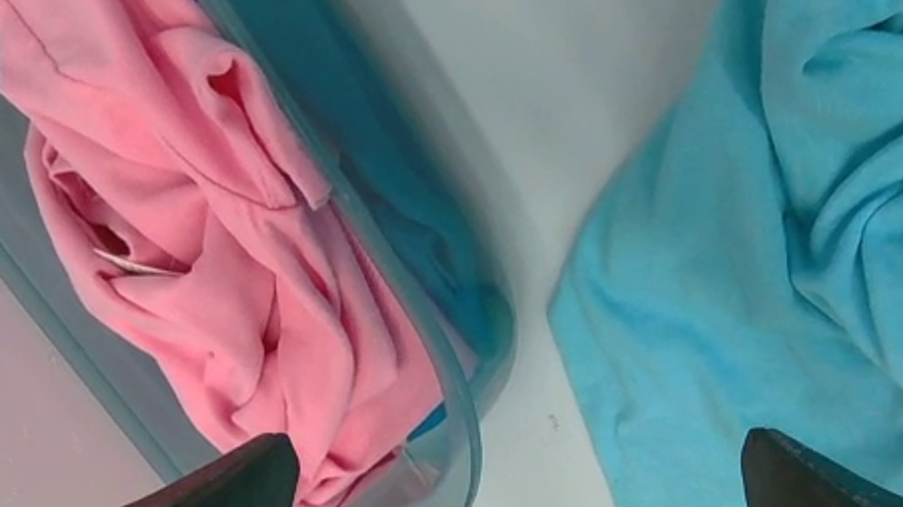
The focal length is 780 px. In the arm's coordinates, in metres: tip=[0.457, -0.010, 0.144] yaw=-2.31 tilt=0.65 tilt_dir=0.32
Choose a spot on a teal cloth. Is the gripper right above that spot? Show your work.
Teal cloth: at (873, 249)
Going straight down, the gripper lands at: (734, 237)
Offset right in the picture ≈ 0.039 m
Offset up in the picture ≈ 0.008 m
Picture right, in the arm's axes = (cos(yaw), sin(yaw)) = (cos(-2.31), sin(-2.31)) = (-0.674, -0.739)
Picture up, in the arm's axes = (-sin(yaw), cos(yaw)) = (0.739, -0.674)
Move = offset right × picture right + offset up × picture up = 0.039 × (-0.674, -0.739) + 0.008 × (0.739, -0.674) = (-0.020, -0.034) m
Goal = tip + move = (0.457, -0.010) + (-0.020, -0.034) = (0.437, -0.044) m
Length of the move = √((-0.020)² + (-0.034)²) = 0.039 m
Lined up (within 0.02 m)? 0.039 ≥ 0.02, so no
